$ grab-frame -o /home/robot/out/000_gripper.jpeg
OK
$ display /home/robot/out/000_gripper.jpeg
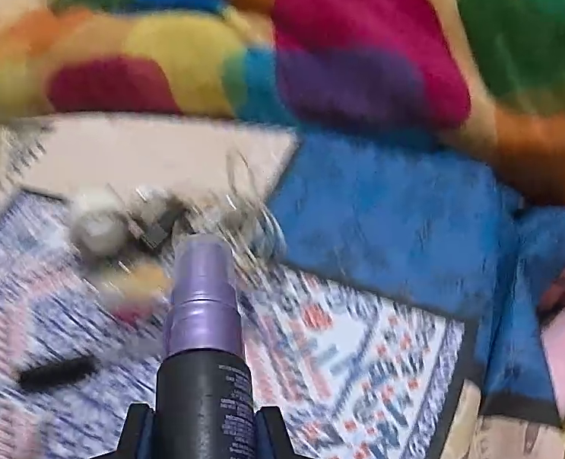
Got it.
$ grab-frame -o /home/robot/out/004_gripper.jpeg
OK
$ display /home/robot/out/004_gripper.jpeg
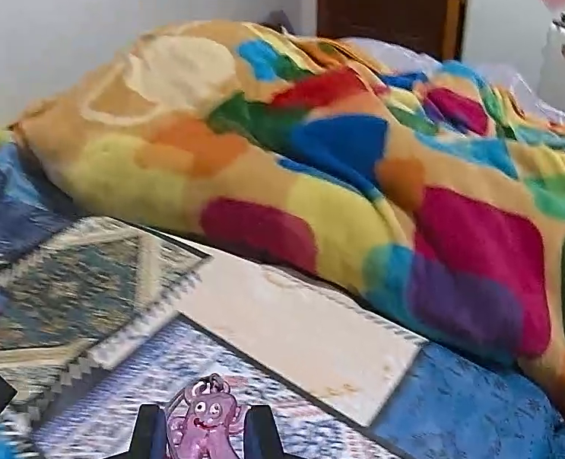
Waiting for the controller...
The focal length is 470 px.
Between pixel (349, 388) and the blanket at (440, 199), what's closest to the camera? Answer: pixel (349, 388)
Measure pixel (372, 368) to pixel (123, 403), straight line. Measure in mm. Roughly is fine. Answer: approx. 202 millimetres
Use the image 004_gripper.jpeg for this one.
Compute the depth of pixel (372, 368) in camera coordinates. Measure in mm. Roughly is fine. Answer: approx. 369 millimetres
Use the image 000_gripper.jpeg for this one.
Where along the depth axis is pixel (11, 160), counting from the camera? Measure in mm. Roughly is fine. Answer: approx. 364 millimetres
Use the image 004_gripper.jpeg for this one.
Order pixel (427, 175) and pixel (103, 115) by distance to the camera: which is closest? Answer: pixel (427, 175)
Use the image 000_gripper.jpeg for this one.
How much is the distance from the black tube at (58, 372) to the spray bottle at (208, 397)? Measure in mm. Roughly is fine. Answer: approx. 153 millimetres
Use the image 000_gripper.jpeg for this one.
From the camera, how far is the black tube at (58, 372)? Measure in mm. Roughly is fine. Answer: approx. 217 millimetres
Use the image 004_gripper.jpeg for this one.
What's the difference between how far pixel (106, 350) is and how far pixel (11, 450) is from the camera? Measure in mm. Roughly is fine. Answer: approx. 89 millimetres
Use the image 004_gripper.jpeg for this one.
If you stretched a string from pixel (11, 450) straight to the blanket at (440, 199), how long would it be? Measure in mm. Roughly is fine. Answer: approx. 454 millimetres
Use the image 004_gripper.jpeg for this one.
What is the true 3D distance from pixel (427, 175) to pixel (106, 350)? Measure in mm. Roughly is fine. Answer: approx. 366 millimetres
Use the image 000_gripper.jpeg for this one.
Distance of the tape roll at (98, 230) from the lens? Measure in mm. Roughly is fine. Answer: approx. 257 millimetres
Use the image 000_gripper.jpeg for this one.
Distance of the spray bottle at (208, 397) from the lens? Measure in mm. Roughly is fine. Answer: approx. 106 millimetres
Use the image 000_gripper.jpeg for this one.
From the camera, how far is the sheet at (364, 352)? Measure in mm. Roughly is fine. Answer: approx. 216 millimetres
